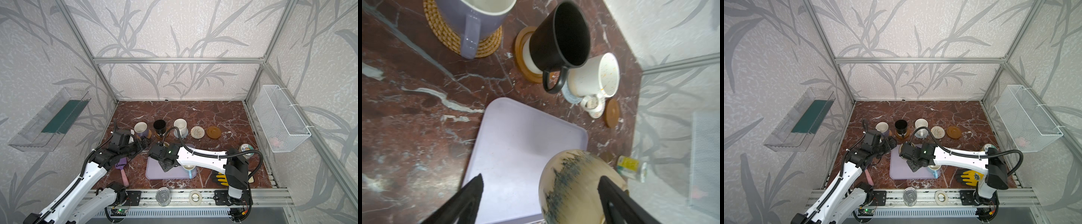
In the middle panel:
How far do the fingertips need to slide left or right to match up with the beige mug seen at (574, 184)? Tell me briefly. 3.7cm right, approximately.
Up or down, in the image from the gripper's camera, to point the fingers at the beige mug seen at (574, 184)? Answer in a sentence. It has to go down to point at the beige mug seen at (574, 184).
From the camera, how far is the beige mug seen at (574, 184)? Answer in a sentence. I'd say 12.9cm.
